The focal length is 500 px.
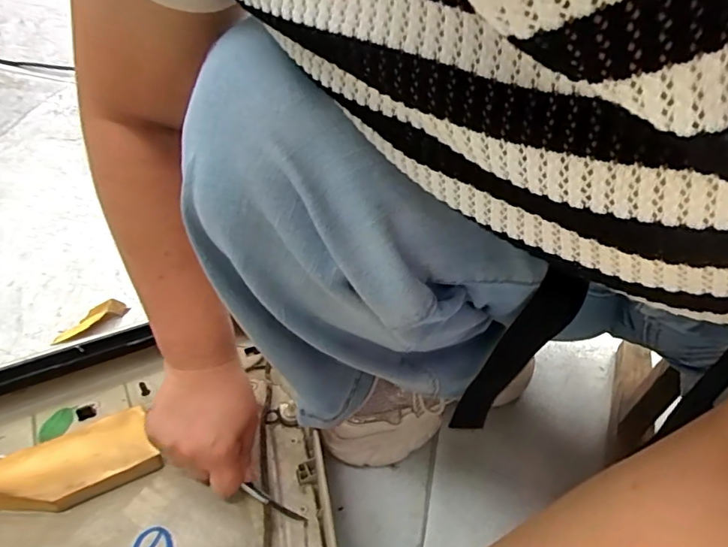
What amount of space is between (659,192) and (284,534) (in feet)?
1.295

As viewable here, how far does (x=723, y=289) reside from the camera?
14.6 centimetres

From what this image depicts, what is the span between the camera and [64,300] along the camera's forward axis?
62.6cm

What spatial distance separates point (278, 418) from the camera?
49.4 cm

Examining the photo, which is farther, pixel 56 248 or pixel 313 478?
pixel 56 248

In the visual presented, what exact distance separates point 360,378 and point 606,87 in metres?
0.374

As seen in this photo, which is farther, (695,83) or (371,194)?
(371,194)

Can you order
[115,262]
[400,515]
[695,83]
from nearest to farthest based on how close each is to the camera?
1. [695,83]
2. [400,515]
3. [115,262]

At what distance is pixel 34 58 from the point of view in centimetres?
95.5

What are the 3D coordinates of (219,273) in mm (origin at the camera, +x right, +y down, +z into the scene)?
(-85, 0, 293)

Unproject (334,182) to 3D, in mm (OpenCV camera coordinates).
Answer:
(-13, -39, 213)

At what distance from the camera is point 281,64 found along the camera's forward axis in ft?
0.667

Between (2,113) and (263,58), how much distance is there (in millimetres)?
927

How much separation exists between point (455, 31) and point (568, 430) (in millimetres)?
529

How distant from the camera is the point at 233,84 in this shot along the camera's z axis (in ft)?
0.692

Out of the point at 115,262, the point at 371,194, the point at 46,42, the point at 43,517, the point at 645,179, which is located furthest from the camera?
the point at 46,42

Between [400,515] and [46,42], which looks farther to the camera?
[46,42]

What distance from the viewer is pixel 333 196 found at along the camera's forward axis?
215 mm

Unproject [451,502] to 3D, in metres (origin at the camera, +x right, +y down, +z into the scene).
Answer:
(0.090, 0.235, 0.514)

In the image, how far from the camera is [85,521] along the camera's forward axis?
40.2cm

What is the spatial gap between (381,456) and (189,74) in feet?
1.279

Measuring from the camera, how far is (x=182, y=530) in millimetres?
395
